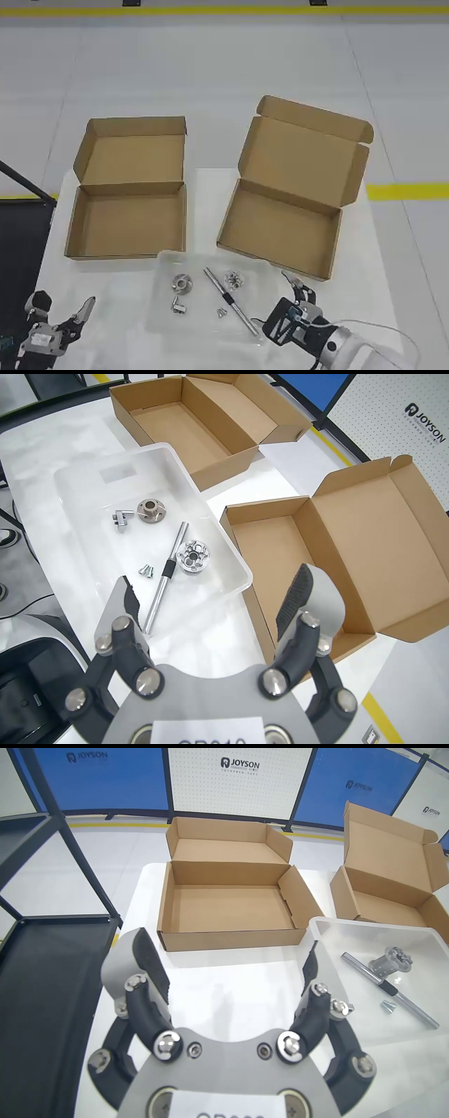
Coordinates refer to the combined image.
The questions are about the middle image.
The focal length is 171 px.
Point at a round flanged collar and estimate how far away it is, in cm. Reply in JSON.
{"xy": [150, 511], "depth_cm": 33.4}
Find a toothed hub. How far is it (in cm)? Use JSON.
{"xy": [192, 555], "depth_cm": 29.4}
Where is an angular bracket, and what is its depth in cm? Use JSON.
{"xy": [121, 516], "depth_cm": 32.3}
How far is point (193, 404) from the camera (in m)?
0.46
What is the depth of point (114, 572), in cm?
30.2
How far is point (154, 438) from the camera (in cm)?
41.5
